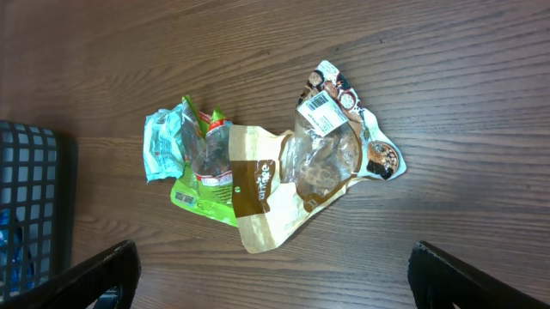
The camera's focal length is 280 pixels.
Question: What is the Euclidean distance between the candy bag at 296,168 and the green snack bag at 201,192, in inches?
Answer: 5.8

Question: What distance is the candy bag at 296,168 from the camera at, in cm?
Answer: 32.9

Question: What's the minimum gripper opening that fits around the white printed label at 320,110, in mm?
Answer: 45

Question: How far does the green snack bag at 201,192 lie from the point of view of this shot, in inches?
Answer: 15.4

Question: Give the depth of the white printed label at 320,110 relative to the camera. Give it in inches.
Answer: 12.4

